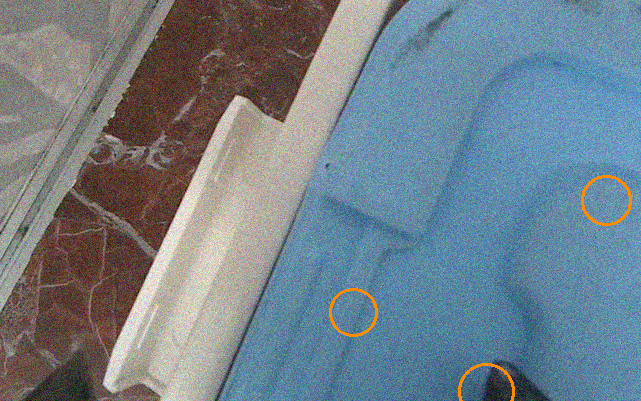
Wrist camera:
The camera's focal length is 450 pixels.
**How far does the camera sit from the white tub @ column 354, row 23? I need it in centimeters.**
12.5

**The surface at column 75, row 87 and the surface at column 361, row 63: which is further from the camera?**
surface at column 75, row 87

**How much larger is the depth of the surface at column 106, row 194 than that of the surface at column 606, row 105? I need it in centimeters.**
17.8

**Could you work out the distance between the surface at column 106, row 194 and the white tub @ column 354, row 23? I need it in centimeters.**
23.6

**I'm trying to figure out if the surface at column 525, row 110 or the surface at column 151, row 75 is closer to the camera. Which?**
surface at column 525, row 110

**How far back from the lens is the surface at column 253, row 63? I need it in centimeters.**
29.9

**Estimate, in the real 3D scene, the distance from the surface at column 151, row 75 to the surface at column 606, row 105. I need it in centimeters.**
26.9

